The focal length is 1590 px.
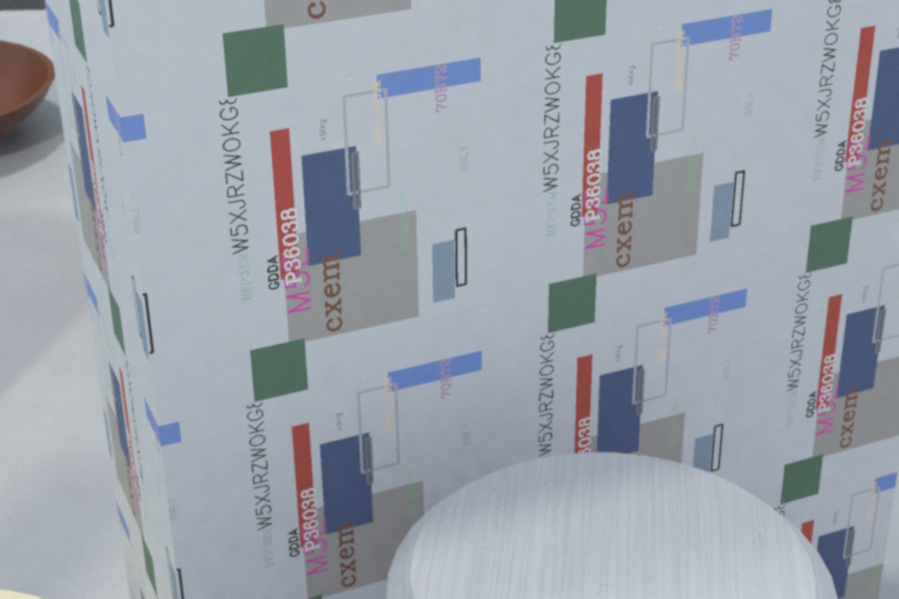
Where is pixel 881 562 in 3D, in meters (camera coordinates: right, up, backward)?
(0.105, -0.064, -0.387)

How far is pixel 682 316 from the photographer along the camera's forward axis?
325mm

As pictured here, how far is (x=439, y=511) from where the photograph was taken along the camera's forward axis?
0.28m

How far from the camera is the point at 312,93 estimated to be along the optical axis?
0.884 feet

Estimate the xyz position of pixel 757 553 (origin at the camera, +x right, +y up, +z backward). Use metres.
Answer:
(0.051, -0.042, -0.264)

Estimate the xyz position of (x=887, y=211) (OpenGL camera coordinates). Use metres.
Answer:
(0.092, 0.019, -0.335)

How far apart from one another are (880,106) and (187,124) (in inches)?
5.63

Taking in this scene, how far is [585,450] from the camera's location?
1.088 ft

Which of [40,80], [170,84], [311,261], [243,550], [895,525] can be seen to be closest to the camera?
[170,84]

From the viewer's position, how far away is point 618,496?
10.94 inches

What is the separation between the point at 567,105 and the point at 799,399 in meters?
0.10

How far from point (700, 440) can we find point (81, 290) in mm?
298

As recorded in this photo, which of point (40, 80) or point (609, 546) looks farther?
point (40, 80)

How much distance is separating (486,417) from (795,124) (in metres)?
0.08

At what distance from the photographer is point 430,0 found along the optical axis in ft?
0.89

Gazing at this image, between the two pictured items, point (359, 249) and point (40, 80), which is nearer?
point (359, 249)

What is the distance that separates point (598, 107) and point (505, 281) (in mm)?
37

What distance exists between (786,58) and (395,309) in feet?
0.29

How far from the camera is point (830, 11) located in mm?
305

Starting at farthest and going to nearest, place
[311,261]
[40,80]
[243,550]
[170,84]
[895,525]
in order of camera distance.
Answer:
[40,80] > [895,525] > [243,550] > [311,261] > [170,84]

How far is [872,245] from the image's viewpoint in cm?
33.8

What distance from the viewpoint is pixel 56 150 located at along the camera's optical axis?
68.3cm

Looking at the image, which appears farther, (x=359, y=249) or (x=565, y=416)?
(x=565, y=416)
